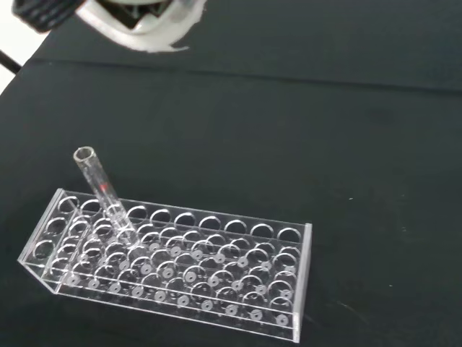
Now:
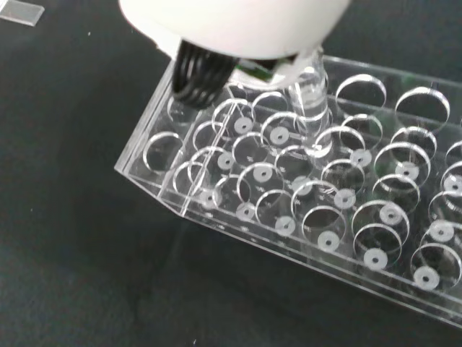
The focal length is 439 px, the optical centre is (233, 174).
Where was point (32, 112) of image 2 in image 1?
out of view
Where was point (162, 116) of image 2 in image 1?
[43, 232]
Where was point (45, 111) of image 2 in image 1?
out of view
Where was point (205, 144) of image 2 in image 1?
[70, 248]
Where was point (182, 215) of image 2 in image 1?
[57, 292]
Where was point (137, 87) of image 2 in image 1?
[28, 222]
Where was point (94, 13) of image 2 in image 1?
[0, 180]
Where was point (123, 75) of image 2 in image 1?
[19, 216]
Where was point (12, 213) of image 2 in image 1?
out of view
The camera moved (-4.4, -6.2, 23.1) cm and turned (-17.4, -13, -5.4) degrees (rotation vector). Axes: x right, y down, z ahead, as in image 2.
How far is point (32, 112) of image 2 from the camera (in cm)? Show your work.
Match in image 1: out of view, so can't triangulate
Depth by eye ≈ 31.6 cm
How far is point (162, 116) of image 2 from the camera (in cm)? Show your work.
Match in image 1: (43, 232)
Lens distortion: small
Without the rotation = (43, 232) rotated by (17.4, 13, 5.4) degrees = (153, 85)
Shift in y = 85 - 116 = -31 px
Pixels from centre = 85 - 174 = -89 px
Depth = (focal length × move down - pixels from centre × move ahead) / shift = (439 × (-6.2) - (-89) × 23.1) / (-31) = (-2721.8 - (-2055.9)) / (-31) = -665.9 / (-31) = 21.5 cm
